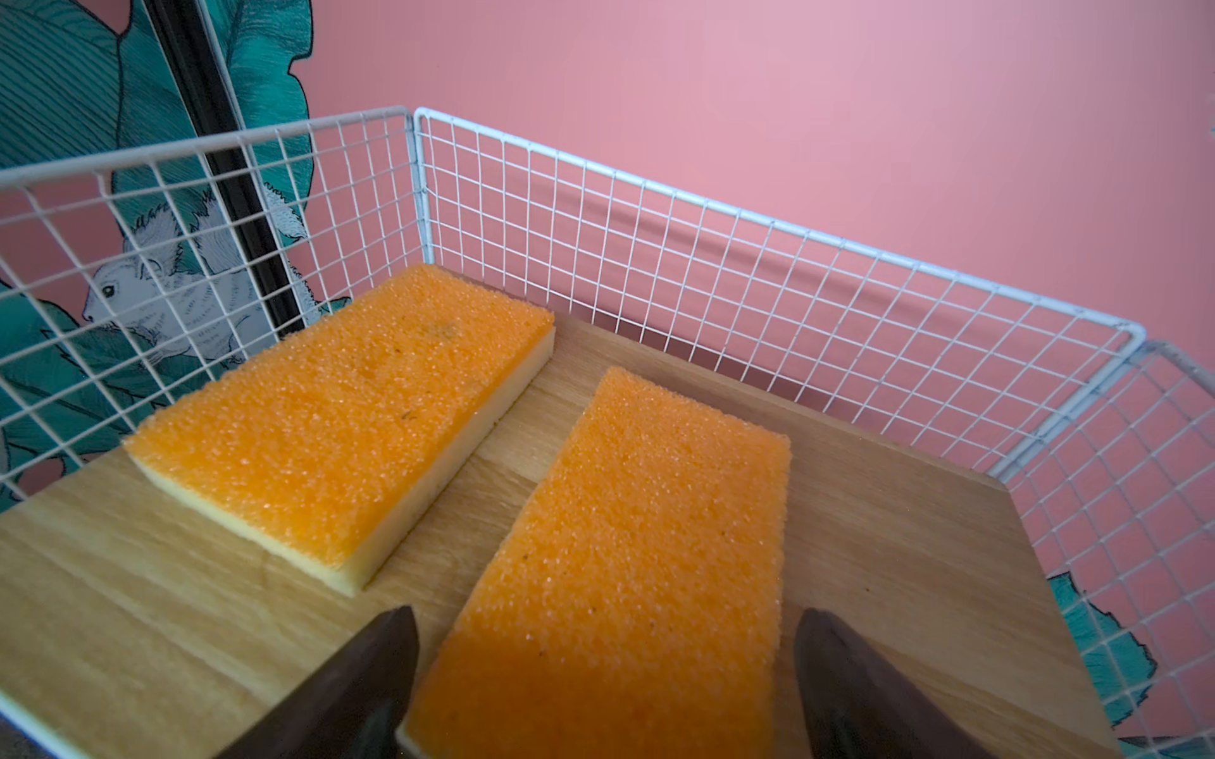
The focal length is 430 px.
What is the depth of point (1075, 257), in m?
0.255
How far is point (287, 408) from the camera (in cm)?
12.1
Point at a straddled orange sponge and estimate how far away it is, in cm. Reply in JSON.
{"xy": [314, 449], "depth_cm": 11.3}
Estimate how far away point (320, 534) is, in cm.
9.8
